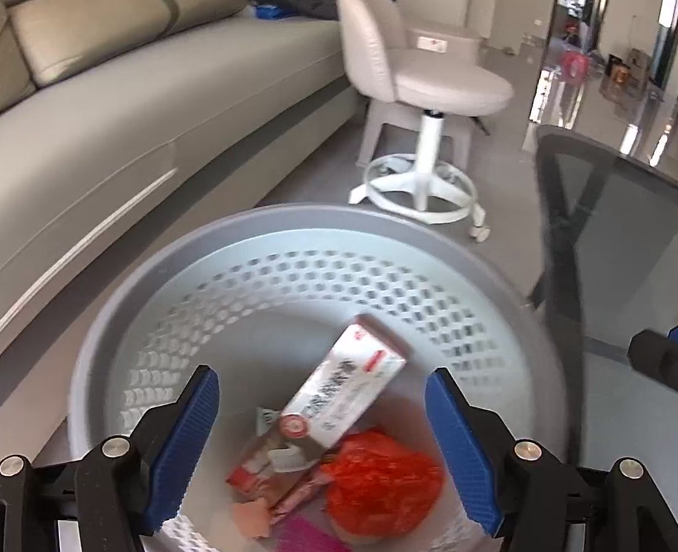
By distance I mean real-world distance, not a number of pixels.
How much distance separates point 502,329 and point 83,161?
0.419 metres

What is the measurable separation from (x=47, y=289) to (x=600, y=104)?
3854 millimetres

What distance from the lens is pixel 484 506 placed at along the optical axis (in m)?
0.066

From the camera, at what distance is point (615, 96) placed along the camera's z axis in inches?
115.86

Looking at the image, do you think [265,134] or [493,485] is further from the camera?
[265,134]

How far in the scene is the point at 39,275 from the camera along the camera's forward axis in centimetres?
30.8

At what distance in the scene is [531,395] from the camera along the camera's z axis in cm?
18.3

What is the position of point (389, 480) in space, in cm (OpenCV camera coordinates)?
(4.1, 15.9, 26.8)

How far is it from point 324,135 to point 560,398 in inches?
37.64

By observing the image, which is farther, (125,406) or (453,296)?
(453,296)

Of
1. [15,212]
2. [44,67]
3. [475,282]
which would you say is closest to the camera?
[475,282]

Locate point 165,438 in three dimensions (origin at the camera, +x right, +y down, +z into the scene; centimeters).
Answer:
(-3.9, 3.7, 7.5)

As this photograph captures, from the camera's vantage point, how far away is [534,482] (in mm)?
63

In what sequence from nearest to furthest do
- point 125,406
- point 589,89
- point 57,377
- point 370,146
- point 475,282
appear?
point 125,406
point 475,282
point 57,377
point 370,146
point 589,89

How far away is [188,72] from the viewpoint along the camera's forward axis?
19.16 inches

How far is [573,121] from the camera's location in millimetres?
2061

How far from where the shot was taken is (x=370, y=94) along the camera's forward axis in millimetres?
676

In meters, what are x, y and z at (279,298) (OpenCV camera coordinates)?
(-0.048, 0.019, 0.311)

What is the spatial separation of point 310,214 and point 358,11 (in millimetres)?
505

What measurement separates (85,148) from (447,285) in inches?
15.16

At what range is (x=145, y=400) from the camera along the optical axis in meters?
0.217

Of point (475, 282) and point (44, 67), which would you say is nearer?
point (475, 282)

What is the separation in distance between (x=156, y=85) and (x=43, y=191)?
246 mm
